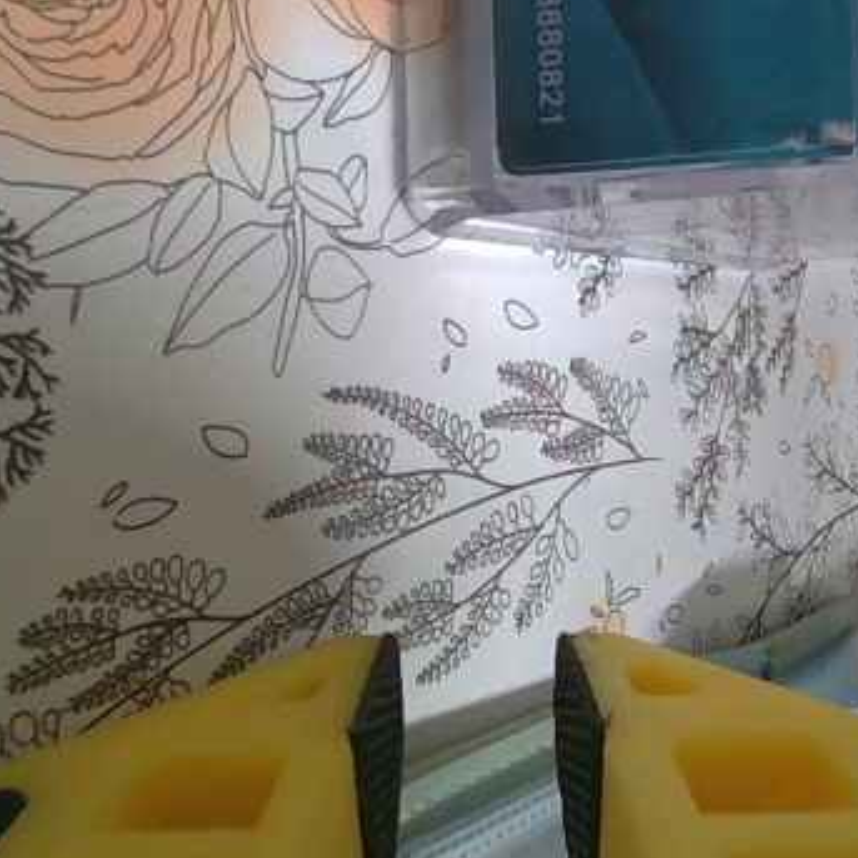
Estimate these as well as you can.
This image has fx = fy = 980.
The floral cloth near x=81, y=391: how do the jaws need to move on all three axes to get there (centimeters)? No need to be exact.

3 cm left, 3 cm up and 0 cm forward.

